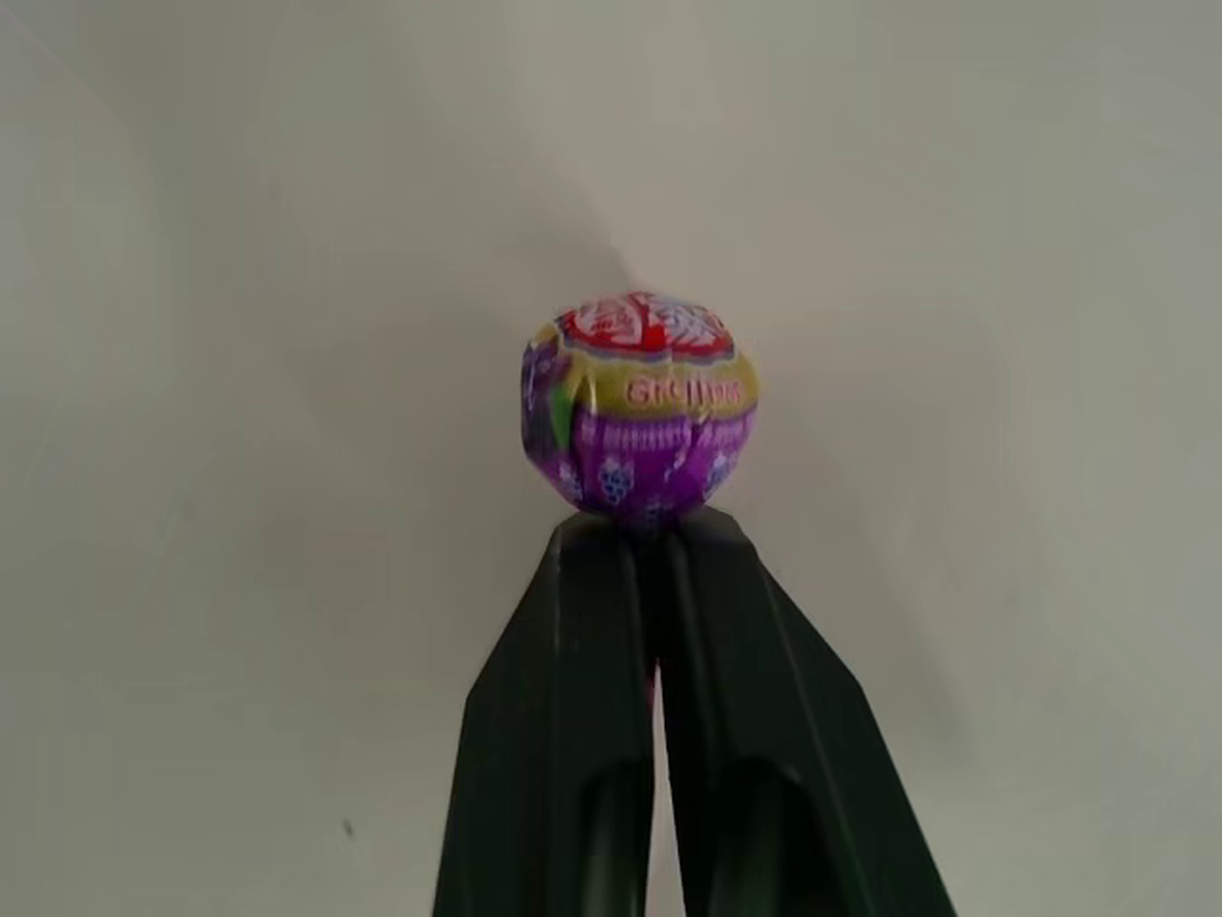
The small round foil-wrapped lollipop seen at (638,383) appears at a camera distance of 3.1 inches.
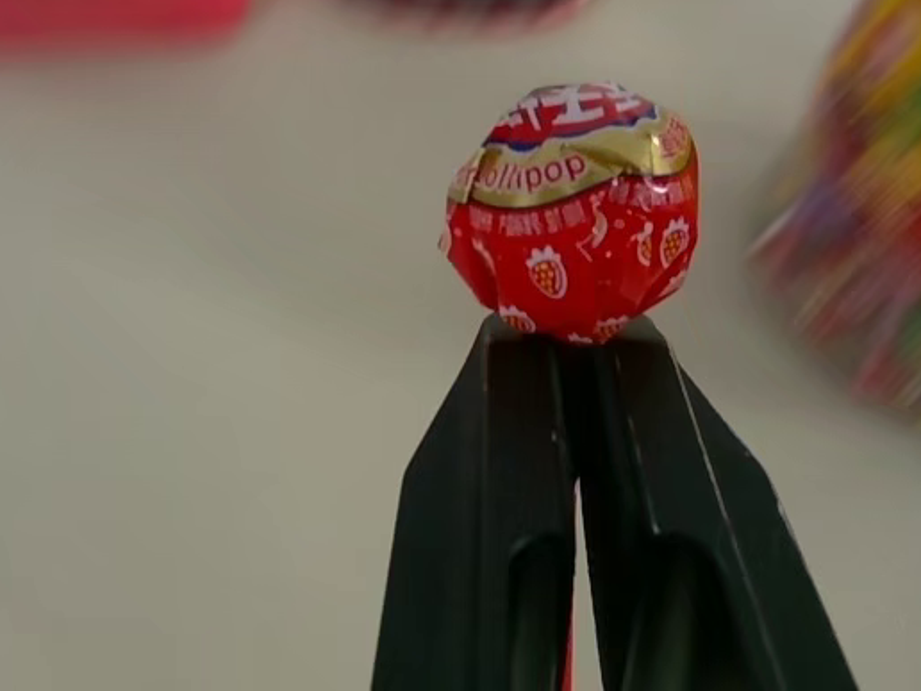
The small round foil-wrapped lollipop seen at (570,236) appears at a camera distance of 2.9 inches.
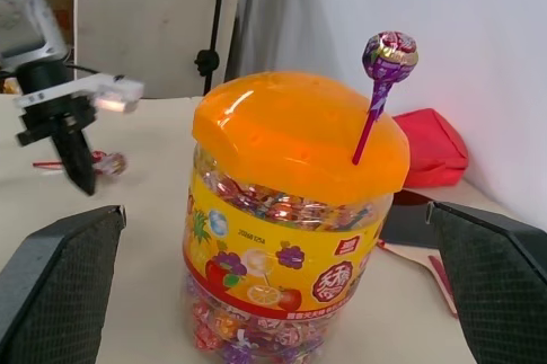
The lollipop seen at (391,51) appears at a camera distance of 8.5 inches.
